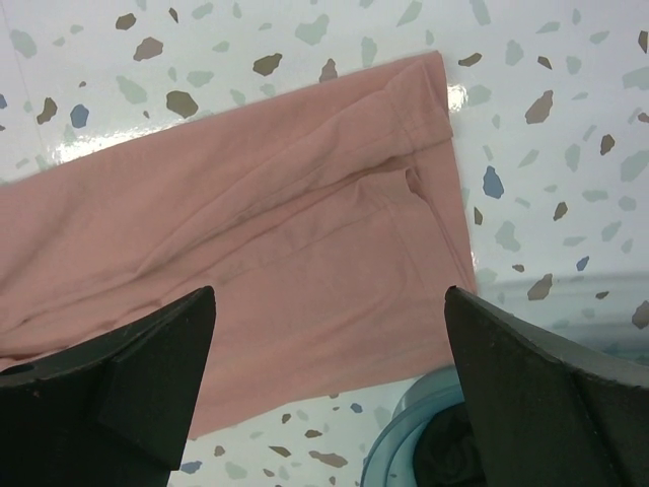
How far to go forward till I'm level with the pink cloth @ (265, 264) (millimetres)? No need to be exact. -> I'd say 90 millimeters.
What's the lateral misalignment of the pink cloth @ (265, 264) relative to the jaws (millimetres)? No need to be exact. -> My estimate is 46 millimeters left.
